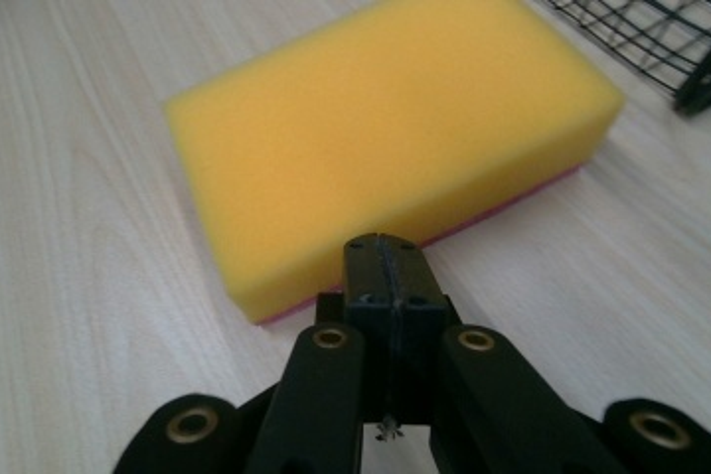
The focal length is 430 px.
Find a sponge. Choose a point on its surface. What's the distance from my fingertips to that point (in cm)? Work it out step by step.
Where the fingertips would meet: at (368, 269), depth ≈ 11.2 cm
Sponge: at (403, 119), depth ≈ 11.7 cm
Forward = object depth − fingertip depth = 11.7 − 11.2 = 0.5 cm
Right of the fingertips ≈ 1.0 cm
Down from the fingertips ≈ -4.1 cm
Total distance = √(forward² + right² + down²) = √(0.5² + 1.0² + (-4.1)²) = 4.2 cm
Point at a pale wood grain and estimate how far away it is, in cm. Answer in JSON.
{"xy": [81, 322], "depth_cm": 13.7}
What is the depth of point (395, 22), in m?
0.131
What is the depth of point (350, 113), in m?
0.120
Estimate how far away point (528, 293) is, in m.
0.119
